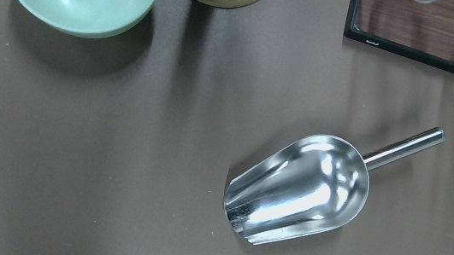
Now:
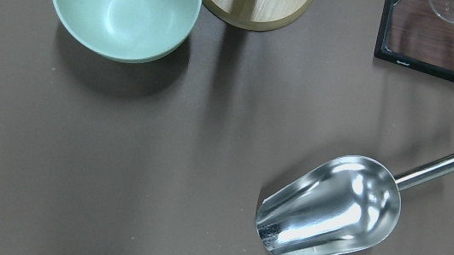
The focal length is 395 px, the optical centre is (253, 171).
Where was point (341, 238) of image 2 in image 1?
[310, 218]
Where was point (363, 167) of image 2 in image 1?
[332, 147]
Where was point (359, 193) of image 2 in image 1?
[328, 173]
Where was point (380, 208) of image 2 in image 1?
[349, 188]
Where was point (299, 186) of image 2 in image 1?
[268, 166]
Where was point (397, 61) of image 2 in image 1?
[367, 41]
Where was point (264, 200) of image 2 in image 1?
[232, 181]
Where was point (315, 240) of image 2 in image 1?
[284, 220]
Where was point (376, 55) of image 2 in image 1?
[345, 35]
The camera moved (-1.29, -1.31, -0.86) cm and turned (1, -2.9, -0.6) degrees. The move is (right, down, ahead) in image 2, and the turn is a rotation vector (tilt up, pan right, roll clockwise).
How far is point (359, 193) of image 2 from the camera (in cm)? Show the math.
Match in image 1: (328, 173)
Lens distortion: small
Without the rotation = (328, 173) rotated by (-1, 2.9, 0.6) degrees = (349, 181)
Shift in y = 181 − 193 = -12 px
Pixels from centre = 181 − 171 = 10 px
Depth = (focal length × move down − pixels from centre × move ahead) / shift = (395 × (-1.31) − 10 × (-0.86)) / (-12) = (-517.45 − (-8.6)) / (-12) = -508.85 / (-12) = 42.4 cm
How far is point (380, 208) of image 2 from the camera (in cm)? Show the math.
Match in image 1: (349, 188)
Lens distortion: small
Without the rotation = (349, 188) rotated by (-1, 2.9, 0.6) degrees = (370, 196)
Shift in y = 196 − 208 = -12 px
Pixels from centre = 196 − 171 = 25 px
Depth = (focal length × move down − pixels from centre × move ahead) / shift = (395 × (-1.31) − 25 × (-0.86)) / (-12) = (-517.45 − (-21.5)) / (-12) = -495.95 / (-12) = 41.3 cm
